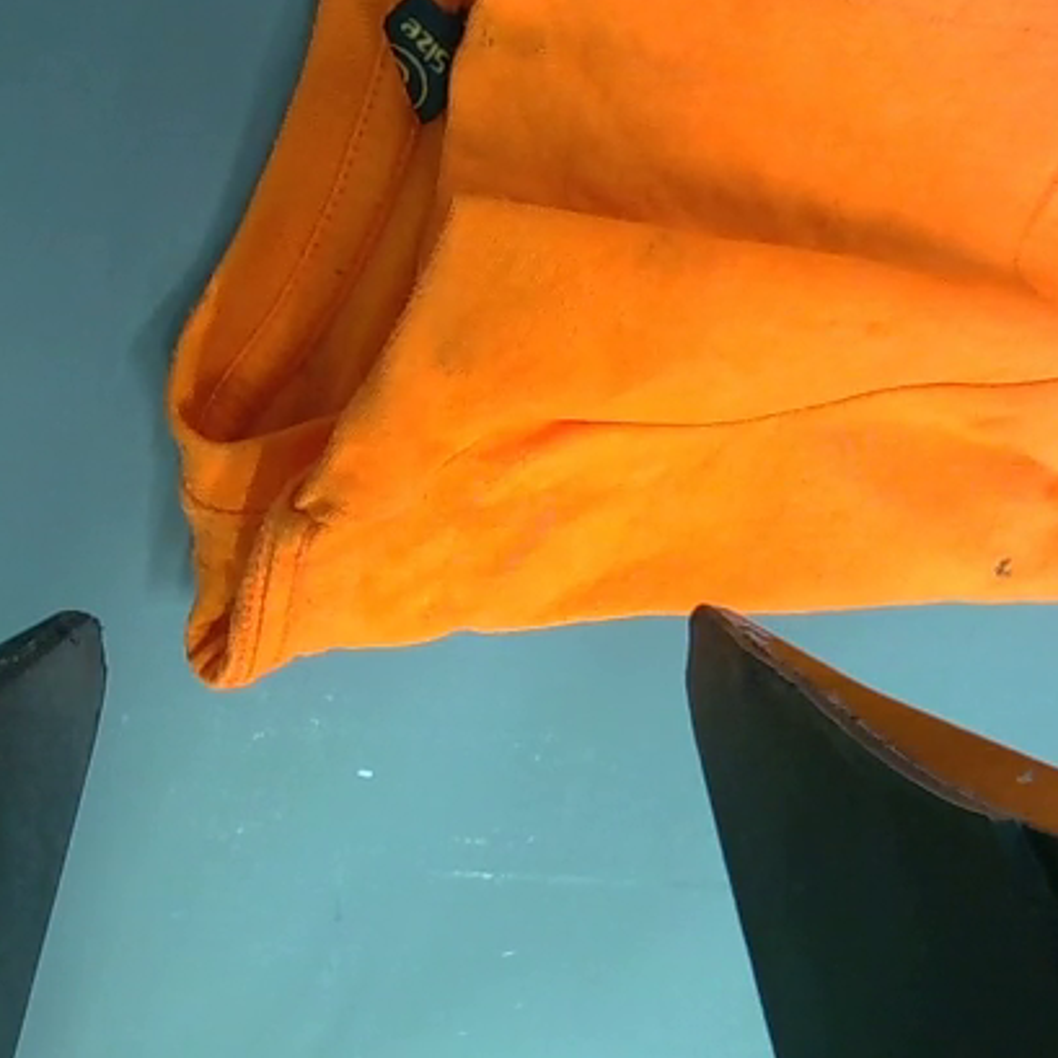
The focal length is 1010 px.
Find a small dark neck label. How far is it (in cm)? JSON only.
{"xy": [425, 34], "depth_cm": 16.3}
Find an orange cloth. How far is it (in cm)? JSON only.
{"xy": [774, 283], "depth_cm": 18.5}
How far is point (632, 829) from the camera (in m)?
0.319
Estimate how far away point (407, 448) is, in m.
0.179
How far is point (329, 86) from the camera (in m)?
0.166
